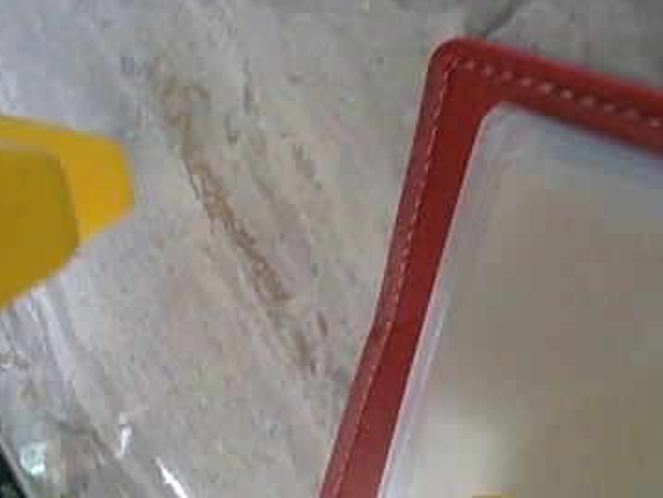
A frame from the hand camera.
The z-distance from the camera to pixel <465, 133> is 4.2 in.
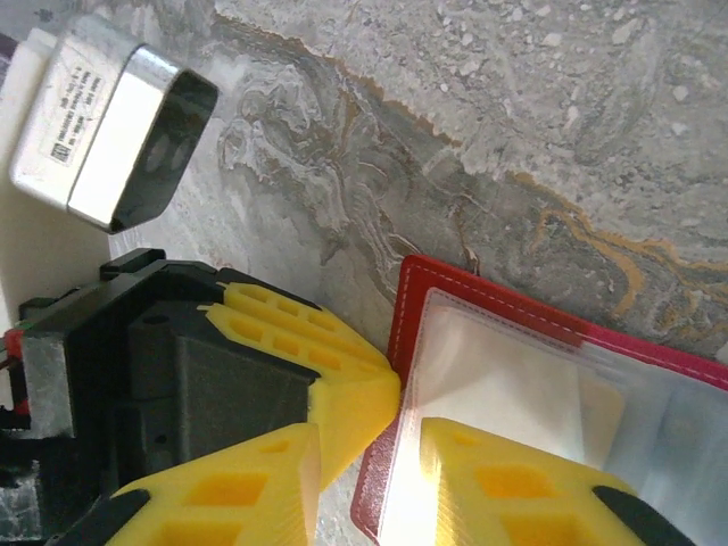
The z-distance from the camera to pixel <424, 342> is 5.4 in.
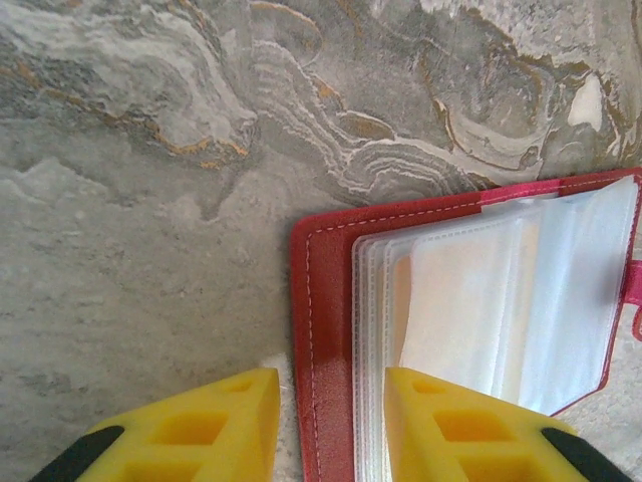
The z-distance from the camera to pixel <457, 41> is 4.0 in.
